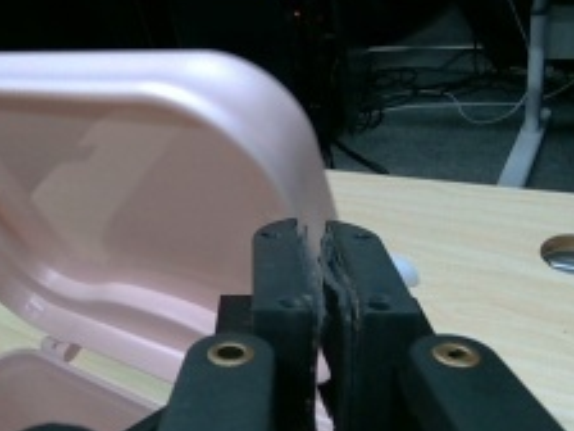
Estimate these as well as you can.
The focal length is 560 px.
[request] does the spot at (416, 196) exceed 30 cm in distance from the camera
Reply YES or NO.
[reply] YES
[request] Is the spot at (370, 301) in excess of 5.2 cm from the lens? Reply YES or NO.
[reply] YES
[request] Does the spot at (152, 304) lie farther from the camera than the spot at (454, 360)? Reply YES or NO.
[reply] YES
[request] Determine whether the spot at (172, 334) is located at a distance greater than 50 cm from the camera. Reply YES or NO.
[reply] NO
